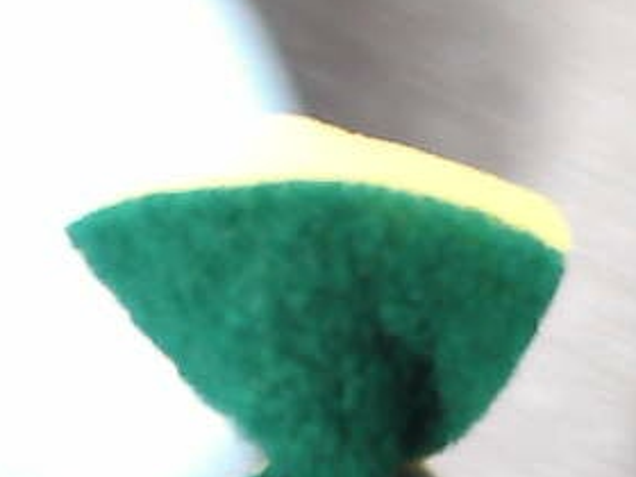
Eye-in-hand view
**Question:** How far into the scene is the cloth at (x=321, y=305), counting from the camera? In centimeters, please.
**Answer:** 11.2 cm

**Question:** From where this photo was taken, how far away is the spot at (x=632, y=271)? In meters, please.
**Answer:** 0.287 m

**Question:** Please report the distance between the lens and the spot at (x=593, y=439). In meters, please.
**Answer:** 0.280 m

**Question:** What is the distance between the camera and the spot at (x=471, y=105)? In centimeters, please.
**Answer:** 31.4 cm

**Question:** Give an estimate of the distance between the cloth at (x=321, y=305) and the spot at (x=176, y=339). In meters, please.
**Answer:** 0.018 m

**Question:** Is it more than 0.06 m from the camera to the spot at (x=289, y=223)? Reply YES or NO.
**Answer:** YES

